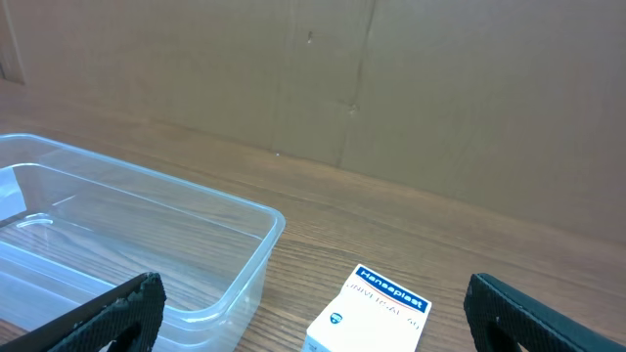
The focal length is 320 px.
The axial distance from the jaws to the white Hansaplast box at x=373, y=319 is 12.4cm.
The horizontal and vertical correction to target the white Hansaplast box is 5.3cm to the right and 15.4cm down.
